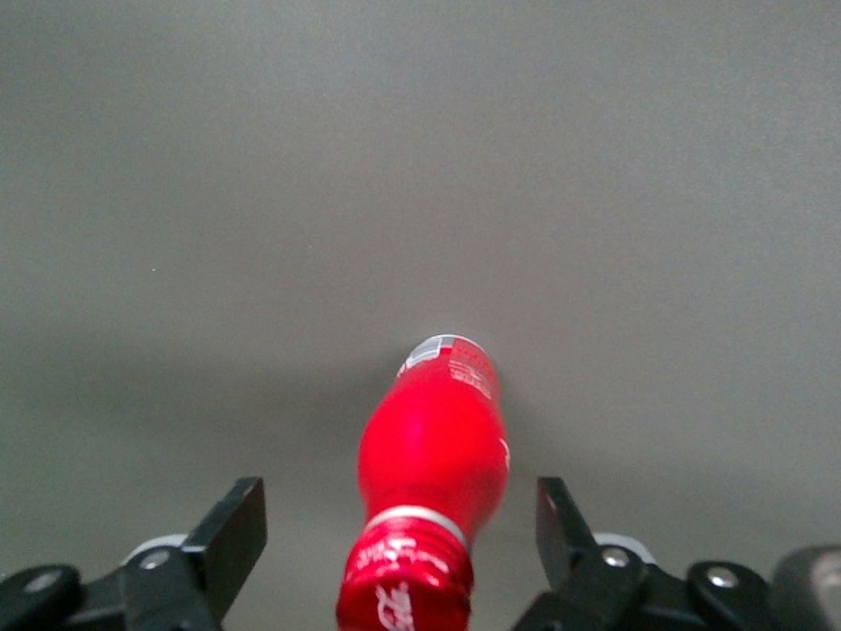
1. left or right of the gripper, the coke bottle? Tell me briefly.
It's right for the coke bottle.
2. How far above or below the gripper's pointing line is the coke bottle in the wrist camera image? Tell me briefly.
1.6 centimetres up in the tool frame.
